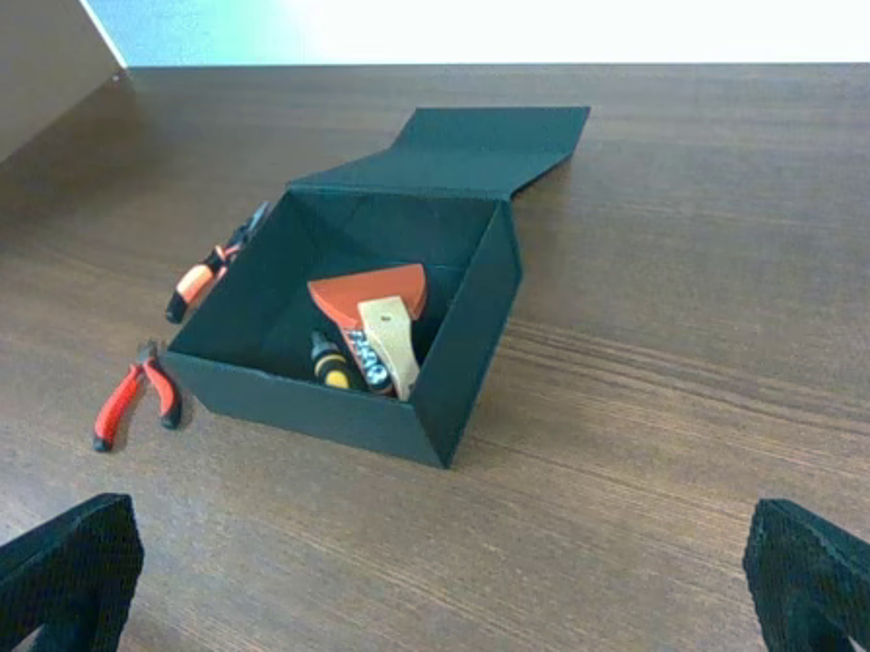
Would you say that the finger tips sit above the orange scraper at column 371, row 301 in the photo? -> No.
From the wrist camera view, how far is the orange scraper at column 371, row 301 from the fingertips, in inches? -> Estimated at 15.7 in.
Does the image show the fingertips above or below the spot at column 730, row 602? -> The fingertips appear above the spot at column 730, row 602 in the image.
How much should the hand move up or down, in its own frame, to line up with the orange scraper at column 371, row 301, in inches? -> Move the gripper 5.2 in down.
